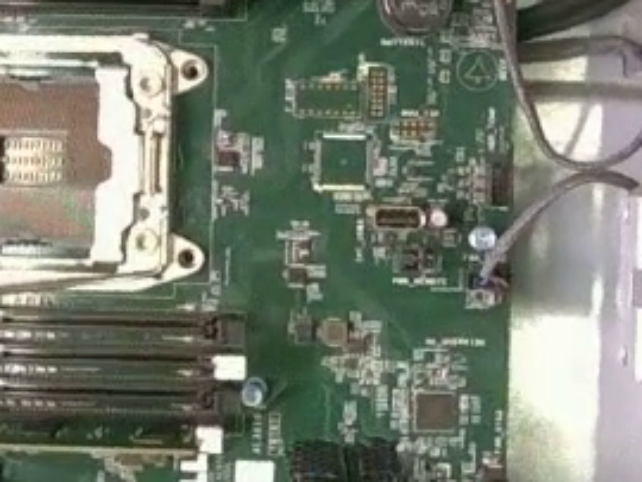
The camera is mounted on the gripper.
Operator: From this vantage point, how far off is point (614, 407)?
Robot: 30.0 cm
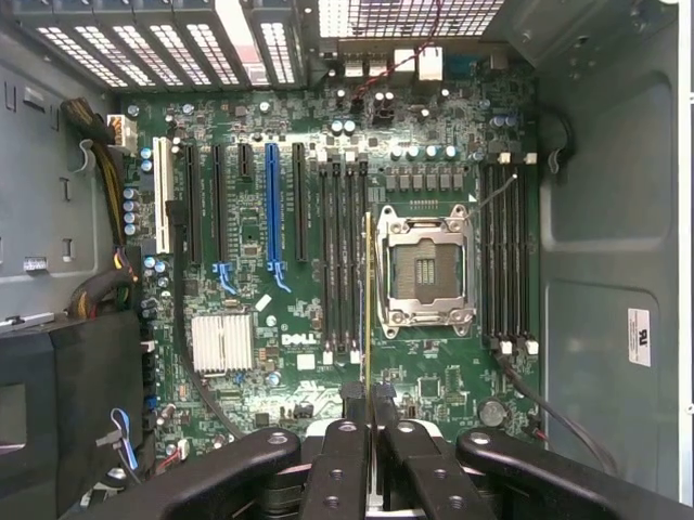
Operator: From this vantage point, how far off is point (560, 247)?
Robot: 31.4 cm
